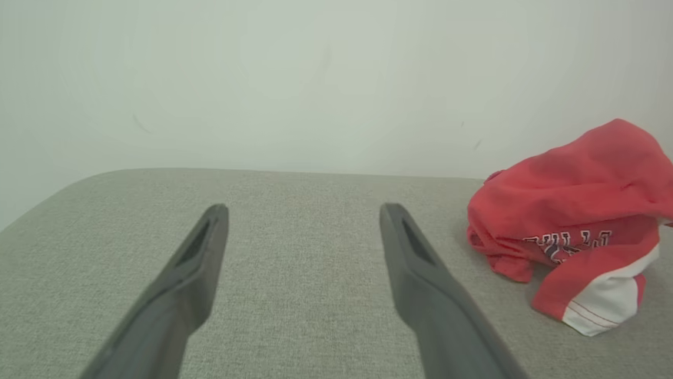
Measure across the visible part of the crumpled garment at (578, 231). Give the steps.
True size: about 12.9 cm
Opposite edges: (517, 281), (669, 159)
Apparent size = sqrt((669 - 517)^2 + (281 - 159)^2) = 195 px
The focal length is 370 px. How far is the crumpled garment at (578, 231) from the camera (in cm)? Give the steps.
Distance from the camera = focal length * true size / apparent size = 370 * 12.9 / 195 = 24.5 cm
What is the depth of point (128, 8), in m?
0.566
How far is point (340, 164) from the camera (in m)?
0.656
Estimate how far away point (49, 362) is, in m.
0.234
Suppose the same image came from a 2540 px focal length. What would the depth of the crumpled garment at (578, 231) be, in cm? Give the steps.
Distance from the camera = focal length * true size / apparent size = 2540 * 12.9 / 195 = 168.0 cm
